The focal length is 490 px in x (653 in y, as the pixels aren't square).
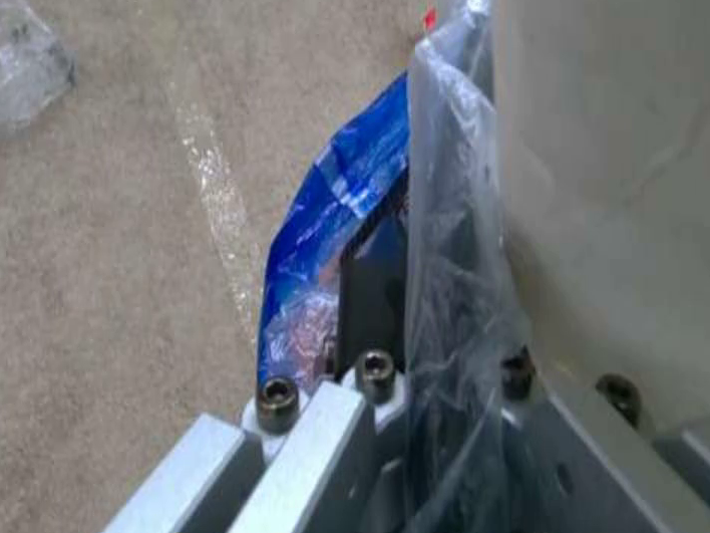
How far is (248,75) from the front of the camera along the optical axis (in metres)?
0.621

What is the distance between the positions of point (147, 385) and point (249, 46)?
359mm

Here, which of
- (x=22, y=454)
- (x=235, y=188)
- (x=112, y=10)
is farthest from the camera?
(x=112, y=10)

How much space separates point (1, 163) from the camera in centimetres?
49.1

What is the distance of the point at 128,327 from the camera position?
0.460 meters

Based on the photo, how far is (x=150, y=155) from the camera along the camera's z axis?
21.22 inches

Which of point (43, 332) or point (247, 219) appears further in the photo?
point (247, 219)

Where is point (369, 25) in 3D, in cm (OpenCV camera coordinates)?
(2.2, -26.7, 72.0)

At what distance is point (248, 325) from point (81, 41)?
1.098ft

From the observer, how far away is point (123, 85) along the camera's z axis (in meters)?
0.567

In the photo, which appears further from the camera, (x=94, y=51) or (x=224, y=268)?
(x=94, y=51)

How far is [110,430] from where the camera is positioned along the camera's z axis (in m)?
0.421

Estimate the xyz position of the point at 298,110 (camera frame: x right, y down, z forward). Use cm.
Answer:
(-7.1, -14.8, 61.9)

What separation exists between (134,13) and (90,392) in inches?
14.65

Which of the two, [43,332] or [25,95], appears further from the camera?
[25,95]

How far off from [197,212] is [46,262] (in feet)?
0.464

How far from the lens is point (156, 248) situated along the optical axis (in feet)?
1.632

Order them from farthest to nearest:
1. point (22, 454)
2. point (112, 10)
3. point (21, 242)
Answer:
point (112, 10), point (21, 242), point (22, 454)

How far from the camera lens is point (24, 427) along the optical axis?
15.99 inches

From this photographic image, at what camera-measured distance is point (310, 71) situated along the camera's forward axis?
0.653m

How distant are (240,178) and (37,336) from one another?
0.742 feet

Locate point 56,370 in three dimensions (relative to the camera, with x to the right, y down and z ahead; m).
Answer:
(-0.256, 0.067, 0.429)

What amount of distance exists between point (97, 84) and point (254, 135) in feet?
0.584
